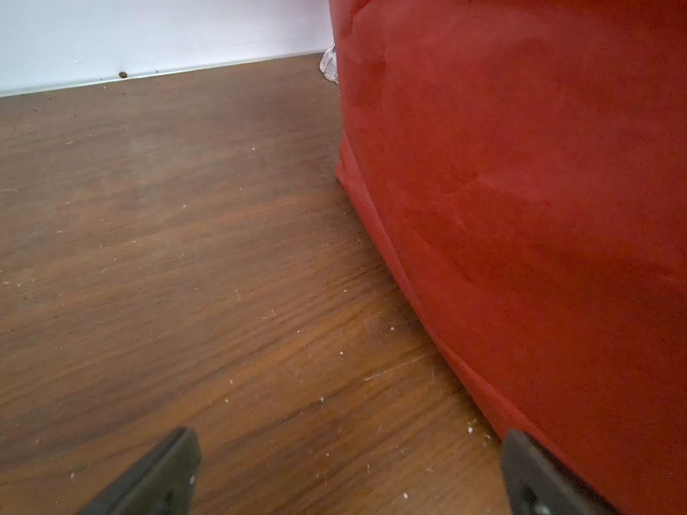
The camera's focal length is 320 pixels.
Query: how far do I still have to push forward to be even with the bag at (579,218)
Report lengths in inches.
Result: 0.9 inches.
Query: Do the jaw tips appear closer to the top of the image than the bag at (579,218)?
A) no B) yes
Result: A
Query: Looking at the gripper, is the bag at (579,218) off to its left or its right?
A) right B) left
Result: A
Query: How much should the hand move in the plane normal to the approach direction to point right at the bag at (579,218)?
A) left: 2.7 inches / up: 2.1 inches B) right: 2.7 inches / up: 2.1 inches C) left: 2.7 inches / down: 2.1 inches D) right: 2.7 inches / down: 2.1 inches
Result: B
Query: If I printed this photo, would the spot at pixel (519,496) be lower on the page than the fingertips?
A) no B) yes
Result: B
